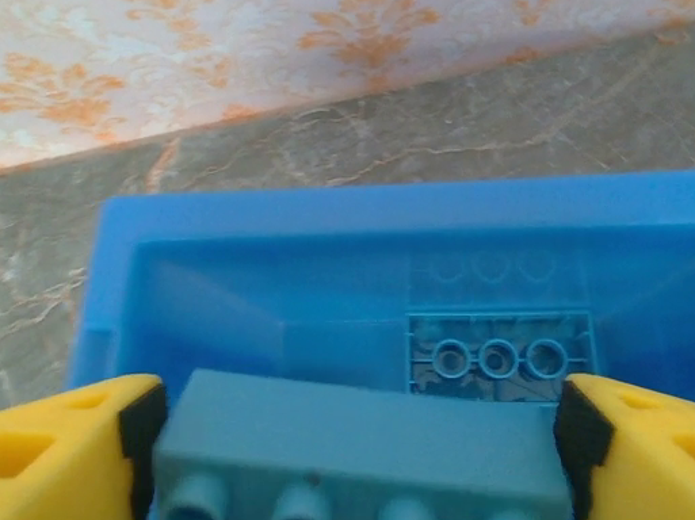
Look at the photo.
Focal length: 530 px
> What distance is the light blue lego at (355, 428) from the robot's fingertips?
~0.5 inches
